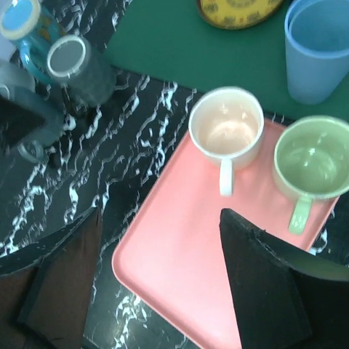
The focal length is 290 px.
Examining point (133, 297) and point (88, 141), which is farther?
point (88, 141)

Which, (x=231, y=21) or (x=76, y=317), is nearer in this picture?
(x=76, y=317)

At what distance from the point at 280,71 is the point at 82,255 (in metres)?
0.414

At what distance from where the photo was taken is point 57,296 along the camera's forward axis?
0.085m

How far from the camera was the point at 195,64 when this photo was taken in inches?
18.50

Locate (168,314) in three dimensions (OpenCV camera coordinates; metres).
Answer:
(-0.009, 0.192, 0.386)

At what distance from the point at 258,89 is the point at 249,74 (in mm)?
30

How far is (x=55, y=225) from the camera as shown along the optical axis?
1.551 ft

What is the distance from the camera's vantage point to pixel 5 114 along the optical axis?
11.12 inches

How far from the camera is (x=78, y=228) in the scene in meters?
0.110

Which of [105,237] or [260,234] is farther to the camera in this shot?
[105,237]

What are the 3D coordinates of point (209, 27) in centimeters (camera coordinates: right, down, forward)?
(5.9, -24.7, 48.1)

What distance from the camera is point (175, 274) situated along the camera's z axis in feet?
1.300

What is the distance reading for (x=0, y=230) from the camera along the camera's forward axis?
0.502 metres

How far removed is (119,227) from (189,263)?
124 millimetres

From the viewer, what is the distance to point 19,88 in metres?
0.438

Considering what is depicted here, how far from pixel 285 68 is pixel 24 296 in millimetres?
453
